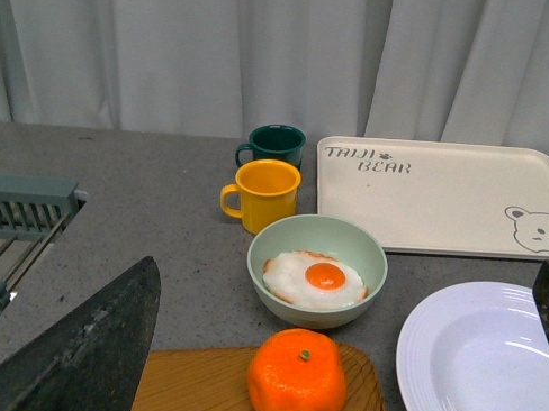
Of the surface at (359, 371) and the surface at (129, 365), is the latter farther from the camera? No
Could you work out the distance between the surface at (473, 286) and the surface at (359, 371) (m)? 0.149 m
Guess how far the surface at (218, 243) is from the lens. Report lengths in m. 0.540 m
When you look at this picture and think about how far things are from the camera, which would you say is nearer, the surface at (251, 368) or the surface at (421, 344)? The surface at (251, 368)
